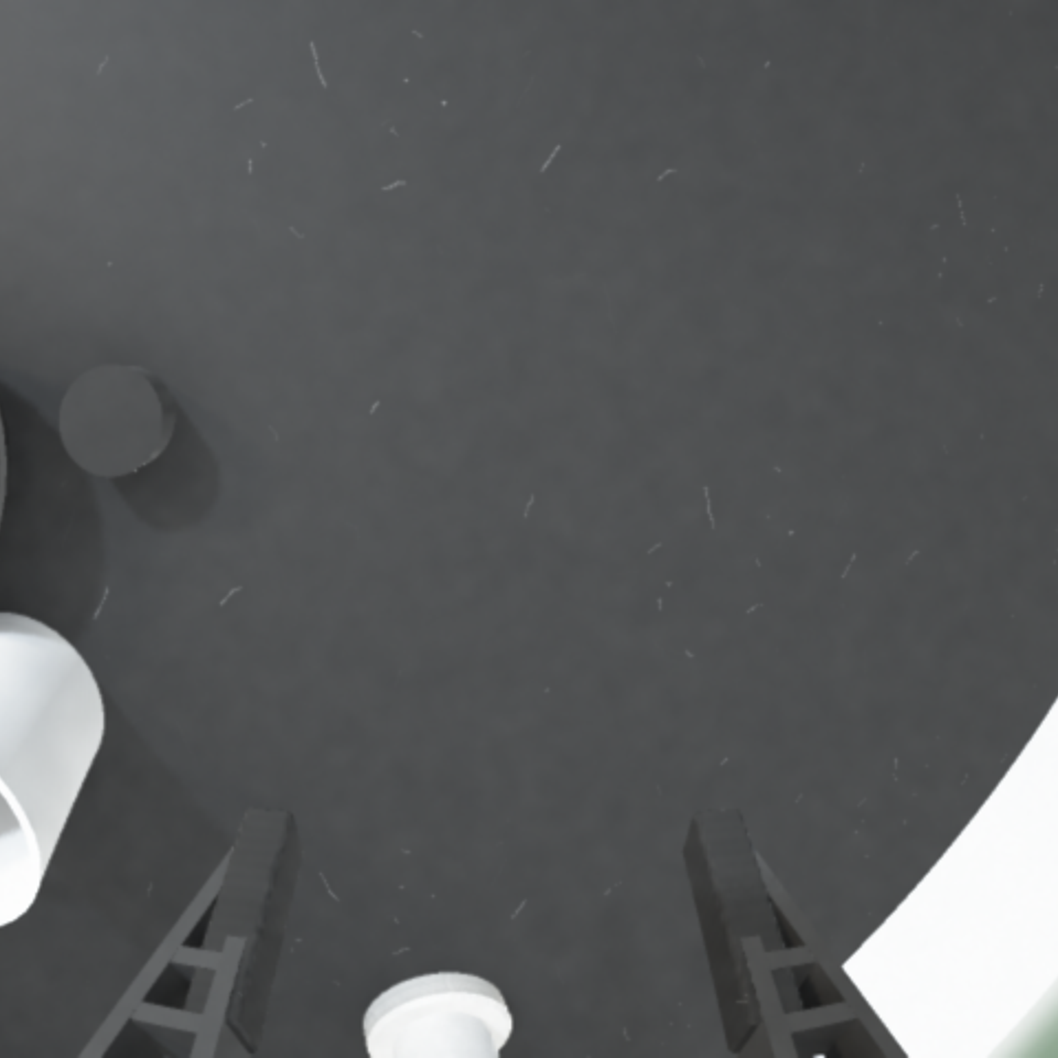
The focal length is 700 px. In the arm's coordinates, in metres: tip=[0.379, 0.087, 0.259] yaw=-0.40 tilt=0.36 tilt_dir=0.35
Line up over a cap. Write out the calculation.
Cap: at (115, 419)
Spot straight below the gripper: (364, 544)
Offset right in the picture ~ -0.096 m
Offset up in the picture ~ 0.059 m
Picture right, in the arm's axes = (cos(yaw), sin(yaw)) = (cos(-0.40), sin(-0.40)) = (0.921, -0.389)
Picture up, in the arm's axes = (-sin(yaw), cos(yaw)) = (0.389, 0.921)
Move = offset right * picture right + offset up * picture up = -0.096 * (0.921, -0.389) + 0.059 * (0.389, 0.921) = (-0.065, 0.092) m
New position = tip + move = (0.379, 0.087) + (-0.065, 0.092) = (0.314, 0.179) m
Length of the move = sqrt((-0.065)**2 + 0.092**2) = 0.113 m
Already lined up (within 0.02 m)? 0.113 >= 0.02, so no
